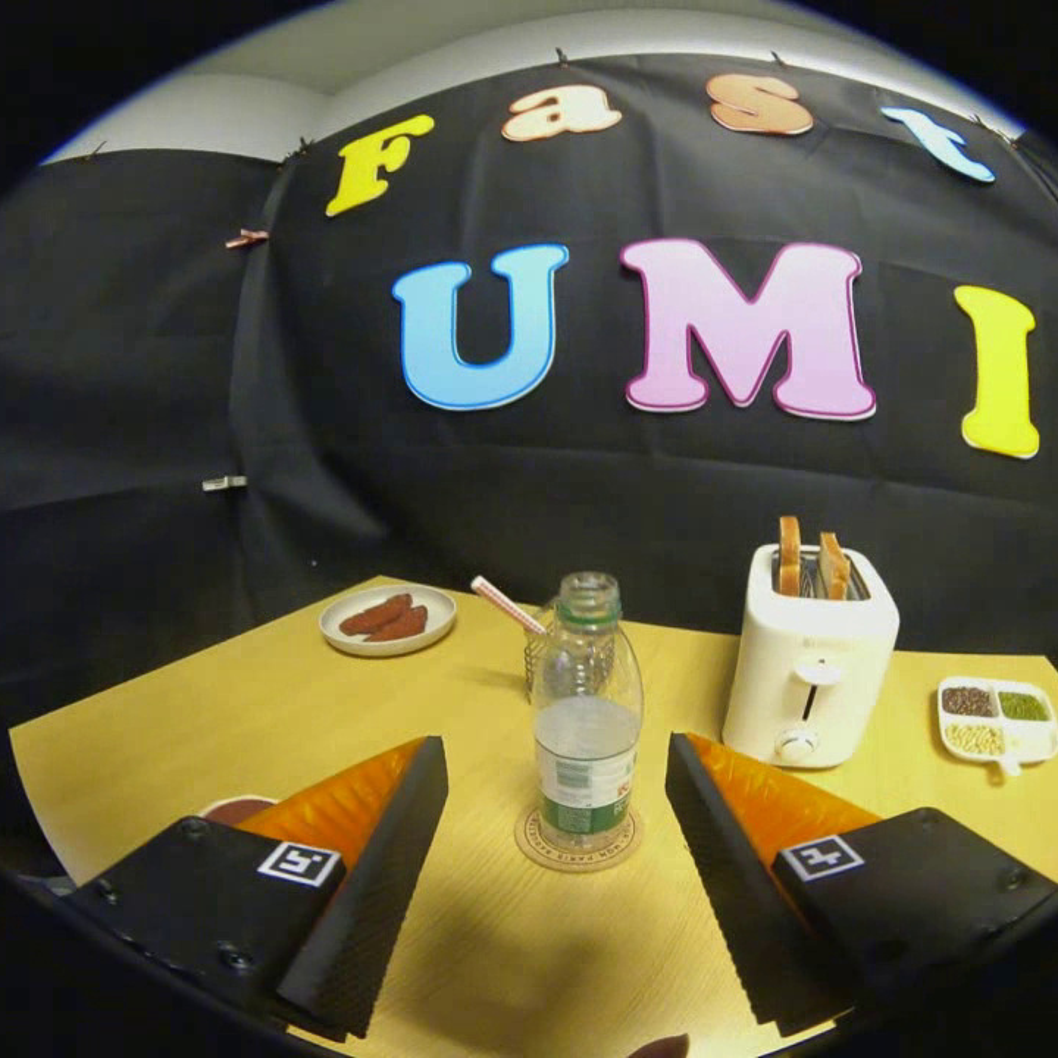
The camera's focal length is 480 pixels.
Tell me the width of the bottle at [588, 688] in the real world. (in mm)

~54 mm

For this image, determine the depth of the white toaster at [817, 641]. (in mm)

~289 mm

